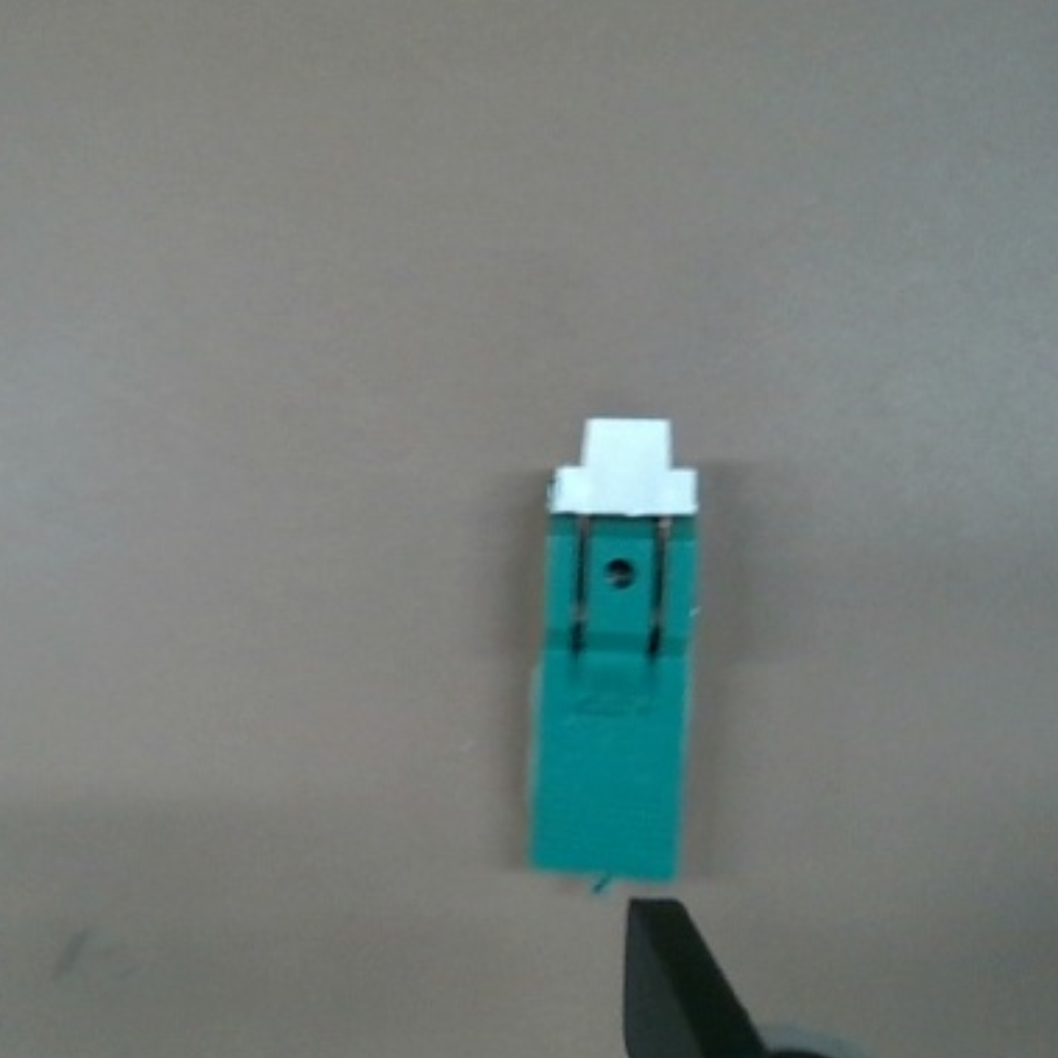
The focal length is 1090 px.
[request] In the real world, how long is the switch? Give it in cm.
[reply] The estimate for the length of the switch is 13.5 cm.
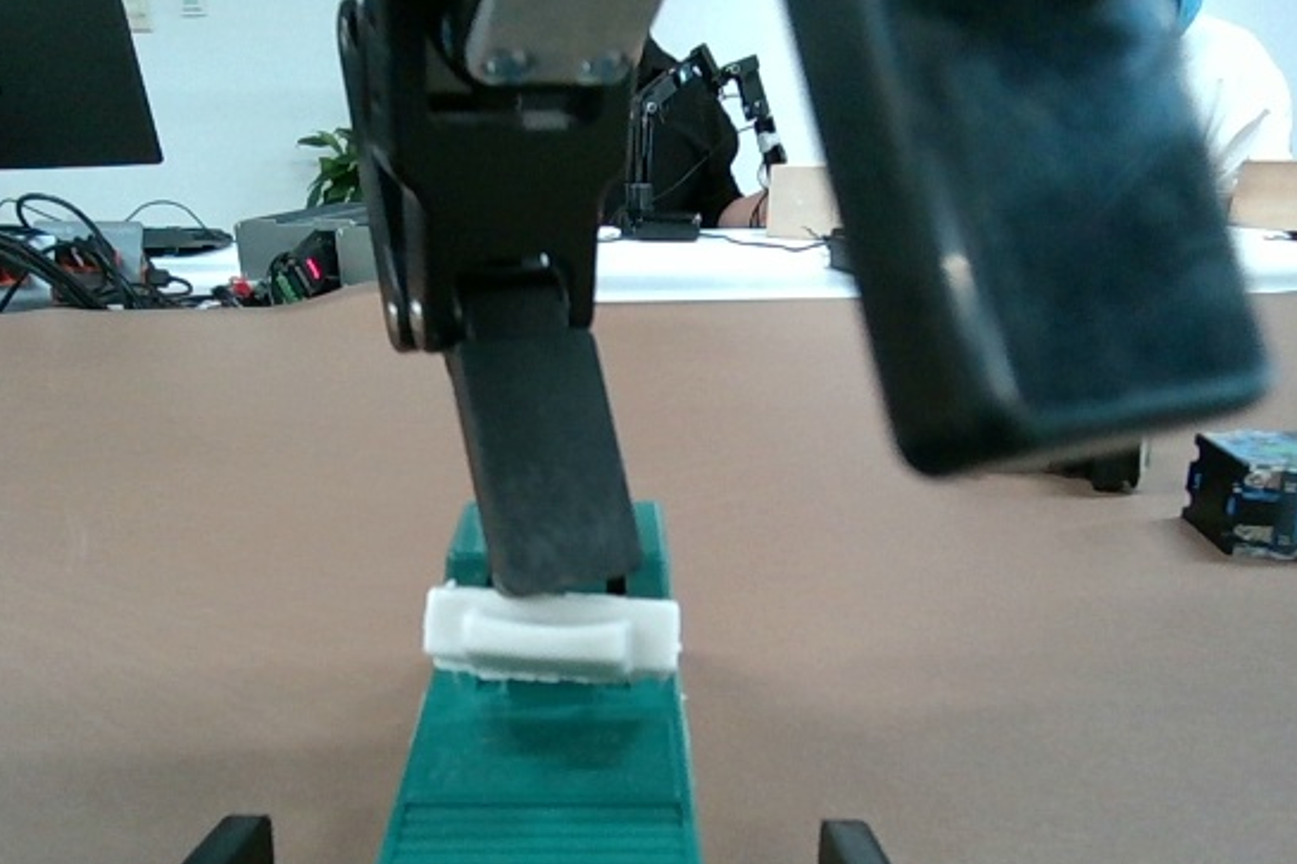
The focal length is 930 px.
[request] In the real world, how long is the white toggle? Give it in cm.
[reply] The estimate for the length of the white toggle is 4.2 cm.
